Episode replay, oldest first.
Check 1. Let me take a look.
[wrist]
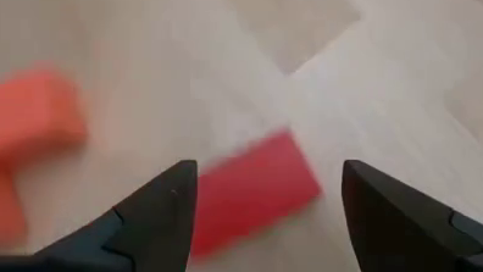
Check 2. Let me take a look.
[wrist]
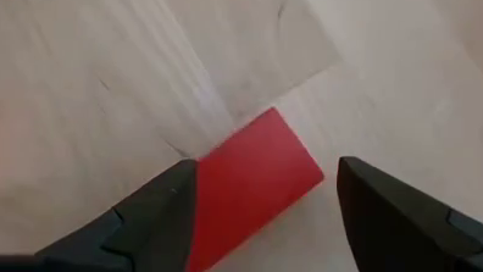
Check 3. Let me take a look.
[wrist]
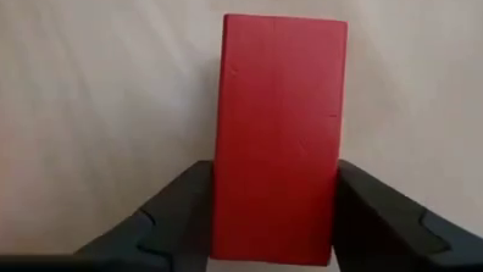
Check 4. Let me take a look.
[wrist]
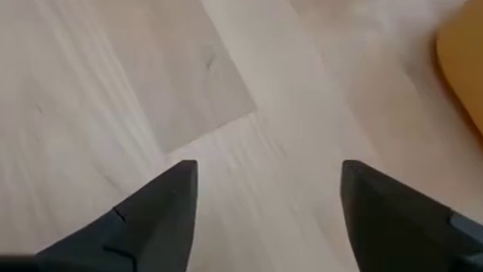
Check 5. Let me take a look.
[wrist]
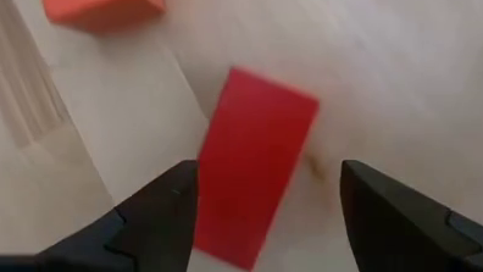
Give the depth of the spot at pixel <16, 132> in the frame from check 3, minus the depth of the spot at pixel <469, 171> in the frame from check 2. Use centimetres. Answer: -4.0 cm
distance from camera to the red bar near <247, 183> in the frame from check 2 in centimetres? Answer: 13.2 cm
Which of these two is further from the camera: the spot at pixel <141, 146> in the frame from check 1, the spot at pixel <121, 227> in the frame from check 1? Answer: the spot at pixel <141, 146> in the frame from check 1
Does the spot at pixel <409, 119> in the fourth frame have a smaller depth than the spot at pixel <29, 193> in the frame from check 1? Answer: no
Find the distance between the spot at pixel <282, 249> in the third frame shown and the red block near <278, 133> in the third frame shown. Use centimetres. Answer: 2.7 cm
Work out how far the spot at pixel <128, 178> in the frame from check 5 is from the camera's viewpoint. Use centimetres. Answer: 14.7 cm
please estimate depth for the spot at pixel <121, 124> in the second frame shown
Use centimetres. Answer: 14.4 cm
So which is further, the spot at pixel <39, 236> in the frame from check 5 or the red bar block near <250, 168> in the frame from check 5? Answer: the spot at pixel <39, 236> in the frame from check 5
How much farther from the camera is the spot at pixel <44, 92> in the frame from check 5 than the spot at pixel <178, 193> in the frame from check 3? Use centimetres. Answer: 6.5 cm
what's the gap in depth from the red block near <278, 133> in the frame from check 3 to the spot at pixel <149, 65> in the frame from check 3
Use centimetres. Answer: 2.9 cm
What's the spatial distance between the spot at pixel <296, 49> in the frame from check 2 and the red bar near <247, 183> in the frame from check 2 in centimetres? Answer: 5.6 cm
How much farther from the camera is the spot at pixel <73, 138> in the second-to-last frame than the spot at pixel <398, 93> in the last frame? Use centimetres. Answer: 2.1 cm
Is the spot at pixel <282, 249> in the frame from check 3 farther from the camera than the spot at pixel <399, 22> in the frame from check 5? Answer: no
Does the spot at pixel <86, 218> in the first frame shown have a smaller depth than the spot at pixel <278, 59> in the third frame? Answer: no
